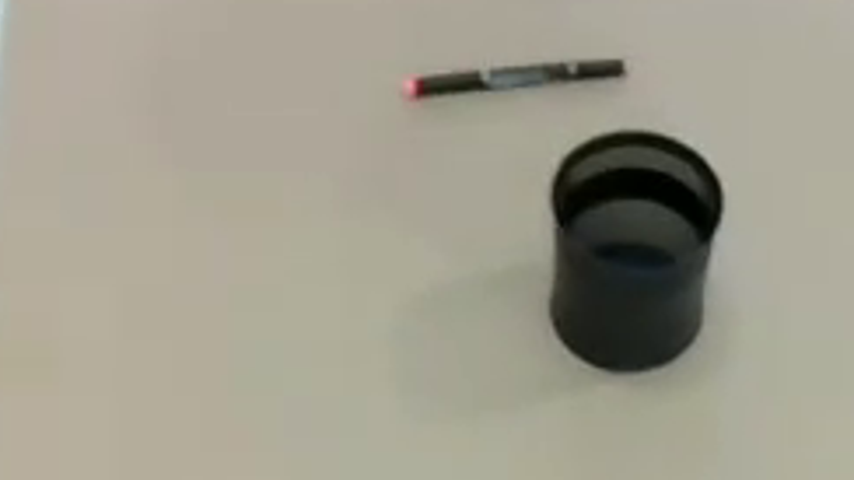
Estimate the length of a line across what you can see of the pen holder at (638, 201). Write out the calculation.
Real size ≈ 11.9 cm
Opposite edges: (637, 134), (637, 369)
Size in pixels = 369 - 134 = 235 px
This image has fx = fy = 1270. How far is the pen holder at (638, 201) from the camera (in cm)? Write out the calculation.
Distance from the camera = focal length × real size / size in pixels = 1270 × 11.9 / 235 = 64.3 cm
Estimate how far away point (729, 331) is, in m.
0.68
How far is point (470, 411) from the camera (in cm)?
65.3
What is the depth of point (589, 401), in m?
0.66
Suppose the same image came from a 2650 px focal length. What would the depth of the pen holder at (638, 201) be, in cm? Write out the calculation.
Distance from the camera = focal length × real size / size in pixels = 2650 × 11.9 / 235 = 134.2 cm
